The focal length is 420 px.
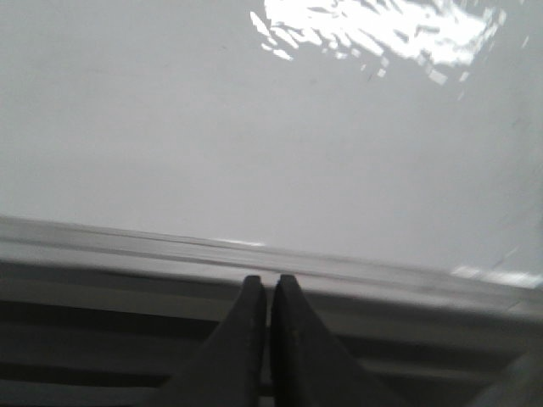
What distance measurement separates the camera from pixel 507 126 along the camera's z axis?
0.250 metres

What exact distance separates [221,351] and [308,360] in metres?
0.016

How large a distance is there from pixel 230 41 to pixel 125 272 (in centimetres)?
12.3

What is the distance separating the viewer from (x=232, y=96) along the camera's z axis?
0.695 feet

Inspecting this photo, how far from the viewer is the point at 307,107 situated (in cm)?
22.1

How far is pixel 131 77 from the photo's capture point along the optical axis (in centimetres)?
20.1

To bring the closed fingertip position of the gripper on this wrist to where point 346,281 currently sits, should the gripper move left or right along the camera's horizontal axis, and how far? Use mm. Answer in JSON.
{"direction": "right", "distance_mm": 39}

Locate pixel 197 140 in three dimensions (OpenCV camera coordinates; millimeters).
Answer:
(-37, -23, 206)

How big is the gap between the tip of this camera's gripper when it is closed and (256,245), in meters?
0.093

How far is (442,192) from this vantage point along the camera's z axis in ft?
0.778

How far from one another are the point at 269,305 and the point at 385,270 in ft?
0.305

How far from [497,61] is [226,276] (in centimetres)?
20.2

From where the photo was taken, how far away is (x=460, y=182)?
9.46 inches

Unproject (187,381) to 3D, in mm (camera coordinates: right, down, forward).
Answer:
(-13, 31, 66)

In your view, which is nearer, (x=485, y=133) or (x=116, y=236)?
(x=116, y=236)

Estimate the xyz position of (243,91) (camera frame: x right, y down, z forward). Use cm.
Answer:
(-1.4, -4.9, 21.3)

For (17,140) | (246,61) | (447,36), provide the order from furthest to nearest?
1. (447,36)
2. (246,61)
3. (17,140)

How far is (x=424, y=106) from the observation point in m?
0.238

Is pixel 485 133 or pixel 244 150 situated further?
pixel 485 133

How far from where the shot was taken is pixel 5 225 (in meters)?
0.178

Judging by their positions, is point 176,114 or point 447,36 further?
point 447,36

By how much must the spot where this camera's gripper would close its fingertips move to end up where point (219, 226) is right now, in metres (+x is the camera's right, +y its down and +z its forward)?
(-0.026, -0.013, 0.089)

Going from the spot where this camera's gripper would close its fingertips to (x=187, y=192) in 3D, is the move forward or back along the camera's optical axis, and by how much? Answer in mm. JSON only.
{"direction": "forward", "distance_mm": 86}

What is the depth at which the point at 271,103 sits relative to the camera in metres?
0.216

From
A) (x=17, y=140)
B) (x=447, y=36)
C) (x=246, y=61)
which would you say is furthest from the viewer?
(x=447, y=36)

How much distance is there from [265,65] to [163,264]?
0.112m

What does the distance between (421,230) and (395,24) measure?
0.381 feet
